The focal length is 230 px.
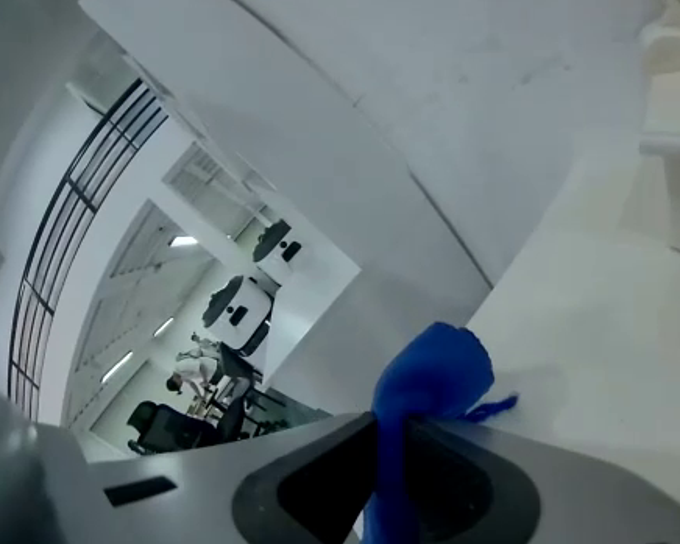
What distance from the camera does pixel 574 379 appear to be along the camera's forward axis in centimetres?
8.8

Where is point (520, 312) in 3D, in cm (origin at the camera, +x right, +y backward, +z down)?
(14.4, -15.3, 3.0)

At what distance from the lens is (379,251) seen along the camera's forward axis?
0.542 metres

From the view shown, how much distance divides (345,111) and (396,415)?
22.46 inches

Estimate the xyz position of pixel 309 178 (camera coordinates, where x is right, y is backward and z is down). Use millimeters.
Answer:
(-66, -486, -193)

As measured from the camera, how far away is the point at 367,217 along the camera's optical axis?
524 millimetres

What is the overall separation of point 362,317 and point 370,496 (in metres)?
0.484

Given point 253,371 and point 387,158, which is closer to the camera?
point 387,158

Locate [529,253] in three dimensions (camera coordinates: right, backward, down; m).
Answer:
(0.179, -0.181, -0.023)

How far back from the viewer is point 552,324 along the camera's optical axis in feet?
0.402

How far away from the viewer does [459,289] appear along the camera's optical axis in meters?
0.610

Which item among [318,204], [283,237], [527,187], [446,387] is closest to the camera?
[446,387]

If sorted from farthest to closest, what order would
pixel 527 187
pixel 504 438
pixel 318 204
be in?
pixel 318 204, pixel 527 187, pixel 504 438

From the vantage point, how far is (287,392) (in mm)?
552

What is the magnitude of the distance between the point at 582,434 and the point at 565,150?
0.319 metres

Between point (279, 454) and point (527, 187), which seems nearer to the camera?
point (279, 454)

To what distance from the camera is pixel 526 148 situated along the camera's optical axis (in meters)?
0.250

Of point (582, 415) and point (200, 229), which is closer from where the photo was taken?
point (582, 415)

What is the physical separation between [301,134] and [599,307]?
54.4cm

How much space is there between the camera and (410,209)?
542mm

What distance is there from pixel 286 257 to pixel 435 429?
1.799 metres

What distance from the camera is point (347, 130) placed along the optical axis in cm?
48.5
